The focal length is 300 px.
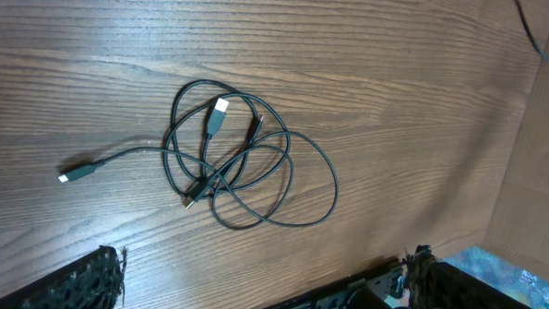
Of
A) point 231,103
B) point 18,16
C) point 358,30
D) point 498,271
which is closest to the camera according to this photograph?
point 18,16

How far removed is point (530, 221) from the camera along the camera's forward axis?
30.40 inches

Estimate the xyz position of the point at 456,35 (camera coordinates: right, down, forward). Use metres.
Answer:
(0.325, -0.213, 0.540)

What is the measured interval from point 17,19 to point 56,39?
0.028m

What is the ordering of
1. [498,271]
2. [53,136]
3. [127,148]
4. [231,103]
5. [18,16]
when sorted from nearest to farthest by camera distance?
[18,16], [53,136], [127,148], [231,103], [498,271]

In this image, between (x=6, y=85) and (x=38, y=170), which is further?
(x=38, y=170)

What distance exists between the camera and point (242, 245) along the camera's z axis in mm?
420

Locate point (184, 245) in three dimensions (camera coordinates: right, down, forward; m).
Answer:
(-0.112, 0.115, 0.372)

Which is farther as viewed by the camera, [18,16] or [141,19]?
[141,19]

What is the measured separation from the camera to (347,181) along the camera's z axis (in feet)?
1.624

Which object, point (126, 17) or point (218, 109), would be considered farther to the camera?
point (218, 109)

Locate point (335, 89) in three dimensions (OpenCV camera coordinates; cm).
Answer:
(8.6, -9.3, 42.9)

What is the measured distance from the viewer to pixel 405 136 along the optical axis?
21.40 inches

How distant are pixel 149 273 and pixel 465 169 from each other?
2.255ft

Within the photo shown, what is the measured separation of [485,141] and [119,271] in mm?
824

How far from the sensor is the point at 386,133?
0.513 metres

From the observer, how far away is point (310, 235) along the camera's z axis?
48.6cm

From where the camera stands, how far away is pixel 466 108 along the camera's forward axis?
0.622 meters

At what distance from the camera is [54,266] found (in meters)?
0.300

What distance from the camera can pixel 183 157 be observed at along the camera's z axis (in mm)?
342

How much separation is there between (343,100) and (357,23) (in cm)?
10.5

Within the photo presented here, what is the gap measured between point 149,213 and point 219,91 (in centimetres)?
16.0

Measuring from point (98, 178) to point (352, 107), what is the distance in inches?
13.70
